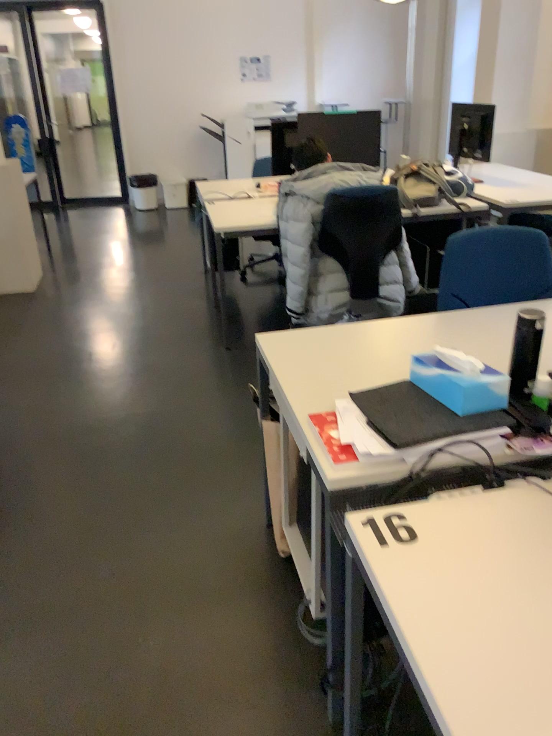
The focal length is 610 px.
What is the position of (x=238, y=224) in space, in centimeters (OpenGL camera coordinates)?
(-21, 78, -352)

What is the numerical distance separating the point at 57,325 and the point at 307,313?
1.86m

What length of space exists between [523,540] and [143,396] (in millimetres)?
2379

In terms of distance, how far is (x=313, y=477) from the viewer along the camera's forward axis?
4.72 feet

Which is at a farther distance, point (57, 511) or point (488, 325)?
point (57, 511)

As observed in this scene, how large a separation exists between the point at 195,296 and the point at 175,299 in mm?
148

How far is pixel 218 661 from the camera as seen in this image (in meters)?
1.68

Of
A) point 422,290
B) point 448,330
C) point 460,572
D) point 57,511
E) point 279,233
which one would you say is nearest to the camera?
point 460,572

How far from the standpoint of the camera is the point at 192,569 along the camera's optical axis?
6.57ft

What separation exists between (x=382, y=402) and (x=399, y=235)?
1970 millimetres

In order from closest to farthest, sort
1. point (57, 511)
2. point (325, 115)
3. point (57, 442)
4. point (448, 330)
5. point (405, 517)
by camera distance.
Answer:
point (405, 517)
point (448, 330)
point (57, 511)
point (57, 442)
point (325, 115)

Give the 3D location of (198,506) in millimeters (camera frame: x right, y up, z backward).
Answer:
(-288, -551, -2307)

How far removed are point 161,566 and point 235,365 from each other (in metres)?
1.56

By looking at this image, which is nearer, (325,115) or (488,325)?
(488,325)

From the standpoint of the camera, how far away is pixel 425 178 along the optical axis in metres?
3.70

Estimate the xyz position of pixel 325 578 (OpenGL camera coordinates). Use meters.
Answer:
(0.12, -0.52, -1.46)

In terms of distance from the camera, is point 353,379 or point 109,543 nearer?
point 353,379

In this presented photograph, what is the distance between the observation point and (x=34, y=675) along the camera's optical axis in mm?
1656

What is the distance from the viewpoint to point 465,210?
3.76 m

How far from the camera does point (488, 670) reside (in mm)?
806

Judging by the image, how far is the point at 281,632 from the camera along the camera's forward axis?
1761 mm

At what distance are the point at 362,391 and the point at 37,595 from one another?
4.10ft

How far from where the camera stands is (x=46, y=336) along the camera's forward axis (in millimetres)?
3977
